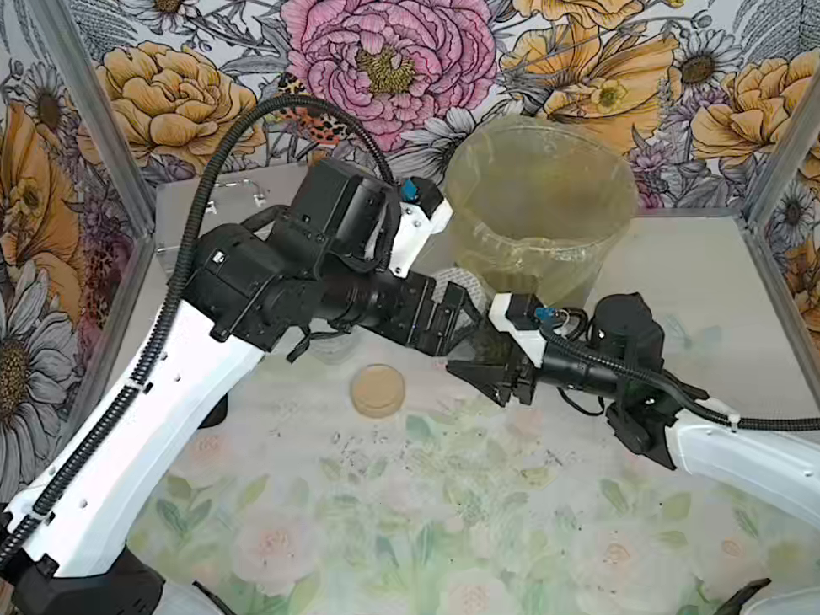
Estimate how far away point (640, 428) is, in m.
0.64
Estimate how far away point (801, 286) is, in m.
1.14
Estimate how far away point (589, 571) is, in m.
0.83
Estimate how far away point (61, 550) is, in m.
0.39
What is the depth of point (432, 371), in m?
1.02
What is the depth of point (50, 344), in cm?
96.3
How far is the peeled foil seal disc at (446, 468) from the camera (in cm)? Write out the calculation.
Real size ~ 8.6 cm
Opposite edges: (425, 489), (468, 446)
Size in pixels = sqrt((468 - 425)**2 + (489 - 446)**2) = 61 px
Focal length ~ 640 px
Depth = focal length * real size / size in pixels = 640 * 8.6 / 61 = 90.2 cm
